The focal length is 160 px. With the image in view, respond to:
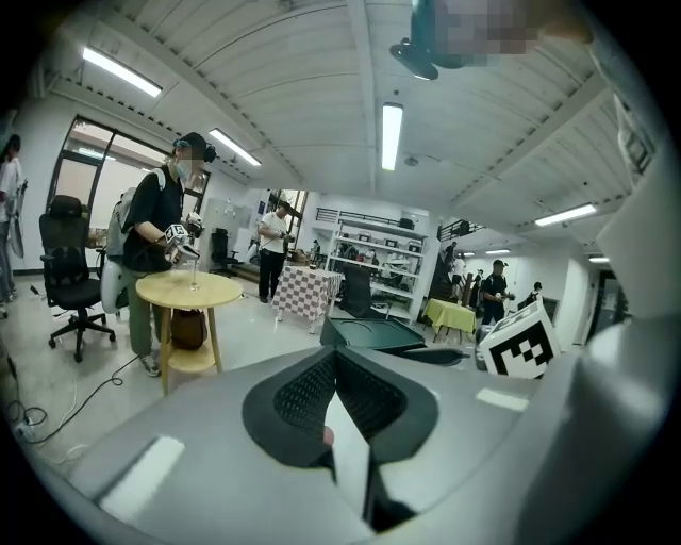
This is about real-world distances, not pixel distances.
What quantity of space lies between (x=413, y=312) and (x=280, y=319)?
2769 mm

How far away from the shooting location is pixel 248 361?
3.969ft

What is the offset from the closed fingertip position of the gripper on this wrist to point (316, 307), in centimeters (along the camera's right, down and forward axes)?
(-25.2, 39.9, 179.2)

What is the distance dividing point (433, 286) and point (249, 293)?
5.474 metres

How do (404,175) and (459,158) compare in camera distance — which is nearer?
(459,158)

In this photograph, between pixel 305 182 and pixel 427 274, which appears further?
pixel 305 182

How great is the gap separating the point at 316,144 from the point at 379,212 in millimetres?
3639

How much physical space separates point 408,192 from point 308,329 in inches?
144.37

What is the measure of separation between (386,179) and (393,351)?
3.638m

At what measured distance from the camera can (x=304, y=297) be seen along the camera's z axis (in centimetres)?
196.7

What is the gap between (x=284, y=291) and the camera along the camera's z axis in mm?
2030

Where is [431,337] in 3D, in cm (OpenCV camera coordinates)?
(169.4, 122.4, 250.6)

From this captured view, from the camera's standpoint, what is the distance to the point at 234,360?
116.4 cm

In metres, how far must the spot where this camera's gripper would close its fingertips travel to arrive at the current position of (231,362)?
1.555

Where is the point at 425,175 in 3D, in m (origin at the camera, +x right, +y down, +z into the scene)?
(1.671, -1.794, 2.560)

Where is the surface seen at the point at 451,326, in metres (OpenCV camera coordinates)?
(1.862, 0.918, 2.202)

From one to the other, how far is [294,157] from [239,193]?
2.548 meters

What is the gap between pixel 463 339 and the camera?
2596 mm

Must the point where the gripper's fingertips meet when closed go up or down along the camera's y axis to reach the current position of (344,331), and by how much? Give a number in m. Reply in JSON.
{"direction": "down", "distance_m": 0.096}

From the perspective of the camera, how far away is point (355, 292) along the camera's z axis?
6.104ft

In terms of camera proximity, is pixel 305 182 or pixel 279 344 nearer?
pixel 279 344

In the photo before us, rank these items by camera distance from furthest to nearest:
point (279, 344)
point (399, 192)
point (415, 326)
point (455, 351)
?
point (399, 192), point (415, 326), point (279, 344), point (455, 351)

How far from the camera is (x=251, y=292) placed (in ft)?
9.828

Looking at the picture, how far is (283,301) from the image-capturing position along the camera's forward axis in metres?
2.041

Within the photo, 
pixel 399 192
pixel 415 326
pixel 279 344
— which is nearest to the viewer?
pixel 279 344

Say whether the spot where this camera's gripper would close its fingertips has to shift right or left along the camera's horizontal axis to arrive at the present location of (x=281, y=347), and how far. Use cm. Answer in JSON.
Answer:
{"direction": "left", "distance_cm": 59.5}

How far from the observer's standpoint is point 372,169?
2570 mm
